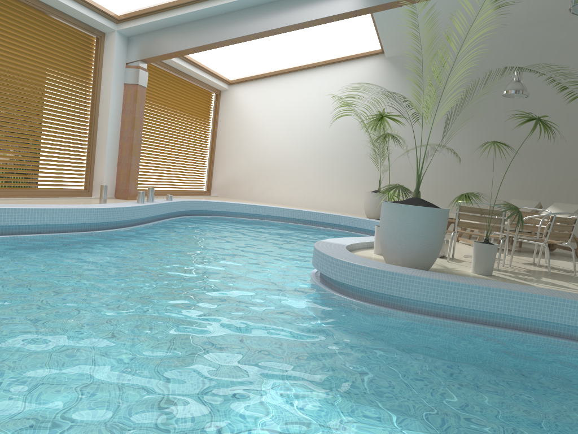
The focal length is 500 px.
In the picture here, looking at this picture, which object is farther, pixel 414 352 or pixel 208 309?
pixel 208 309

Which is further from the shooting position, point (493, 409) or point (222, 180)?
point (222, 180)

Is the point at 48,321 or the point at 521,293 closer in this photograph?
the point at 48,321

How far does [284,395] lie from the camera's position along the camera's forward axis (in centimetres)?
239

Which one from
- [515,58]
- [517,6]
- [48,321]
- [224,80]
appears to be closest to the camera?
[48,321]

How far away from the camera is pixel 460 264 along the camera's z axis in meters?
5.77

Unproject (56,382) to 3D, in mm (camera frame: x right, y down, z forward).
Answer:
(-1047, 745, 2251)

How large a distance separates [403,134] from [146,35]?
6844 millimetres

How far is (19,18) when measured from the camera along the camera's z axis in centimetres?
759

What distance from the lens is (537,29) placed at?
12063 mm

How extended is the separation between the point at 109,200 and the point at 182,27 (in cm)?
341

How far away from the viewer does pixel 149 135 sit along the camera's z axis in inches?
450

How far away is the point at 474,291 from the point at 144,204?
569 cm

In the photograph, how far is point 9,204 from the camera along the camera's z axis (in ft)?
19.6

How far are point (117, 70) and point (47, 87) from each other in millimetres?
1403

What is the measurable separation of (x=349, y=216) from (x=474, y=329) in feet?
23.4

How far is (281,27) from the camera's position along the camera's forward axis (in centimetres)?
866

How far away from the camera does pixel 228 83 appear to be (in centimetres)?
1398

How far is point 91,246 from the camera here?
575cm

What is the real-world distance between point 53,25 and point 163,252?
4.97m

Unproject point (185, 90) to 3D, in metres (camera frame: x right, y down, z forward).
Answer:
(-2.65, -3.25, 12.82)

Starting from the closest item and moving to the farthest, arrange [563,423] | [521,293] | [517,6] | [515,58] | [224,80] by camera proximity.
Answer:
[563,423], [521,293], [517,6], [515,58], [224,80]

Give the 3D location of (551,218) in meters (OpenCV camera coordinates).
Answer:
(2.98, 0.02, 5.70)
